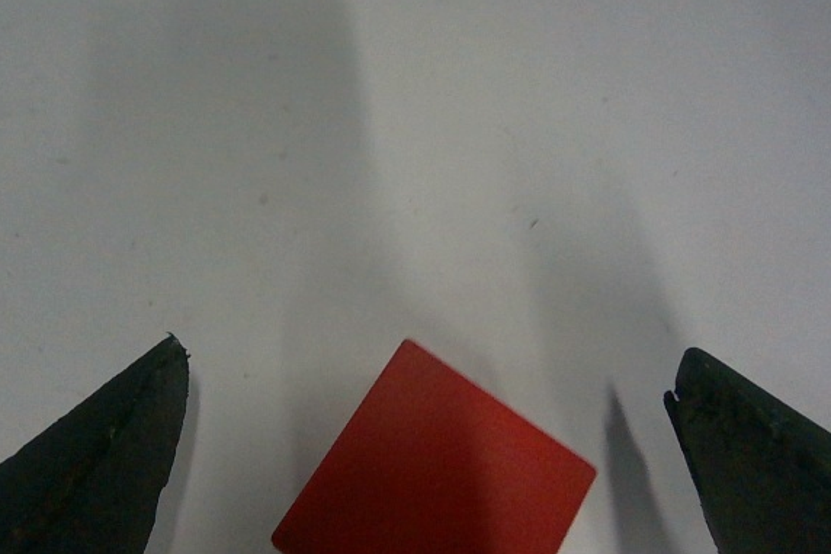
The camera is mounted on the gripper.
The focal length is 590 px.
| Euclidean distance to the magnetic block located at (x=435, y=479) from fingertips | 21 mm |
